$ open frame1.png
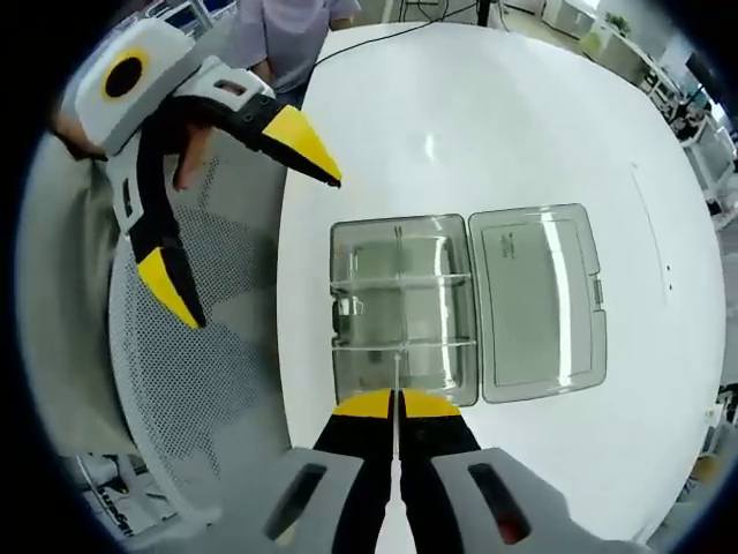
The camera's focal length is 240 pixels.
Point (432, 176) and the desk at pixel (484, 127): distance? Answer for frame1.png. 122 mm
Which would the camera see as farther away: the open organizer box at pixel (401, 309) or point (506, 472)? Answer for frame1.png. the open organizer box at pixel (401, 309)
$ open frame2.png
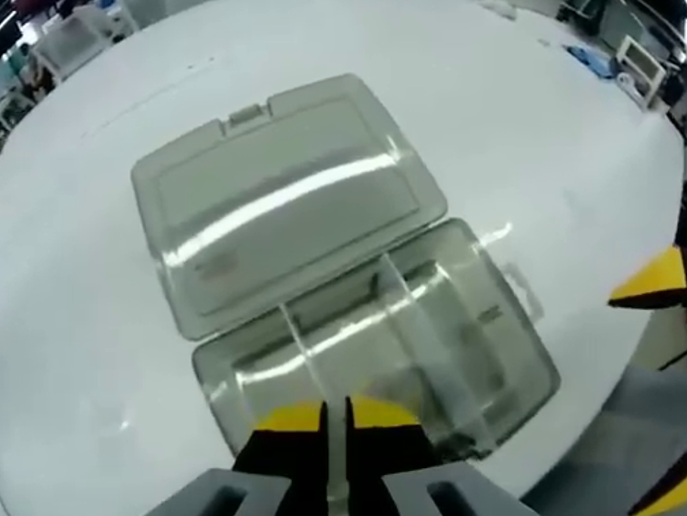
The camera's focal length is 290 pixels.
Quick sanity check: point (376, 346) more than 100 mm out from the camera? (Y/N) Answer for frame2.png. Y
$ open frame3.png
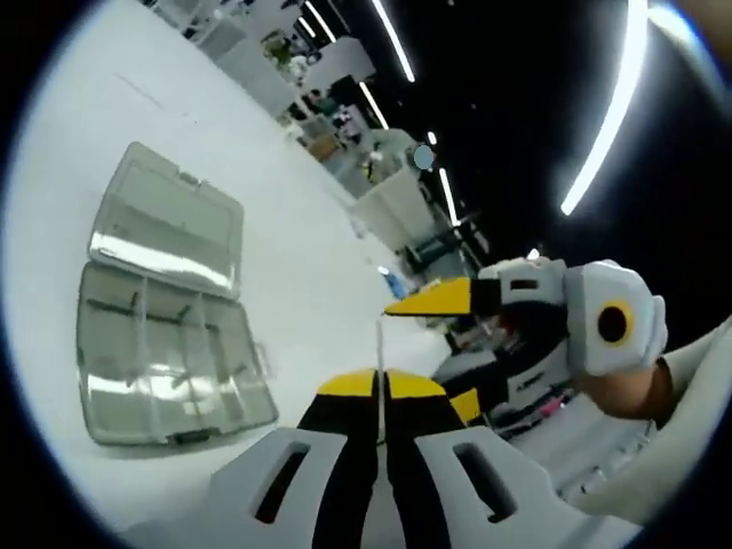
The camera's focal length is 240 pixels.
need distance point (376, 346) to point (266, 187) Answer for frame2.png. 116 mm
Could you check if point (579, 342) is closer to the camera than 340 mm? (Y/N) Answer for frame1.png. Y
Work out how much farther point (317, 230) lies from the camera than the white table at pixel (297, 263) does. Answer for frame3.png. 204 mm
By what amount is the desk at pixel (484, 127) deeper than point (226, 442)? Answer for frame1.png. 86 mm
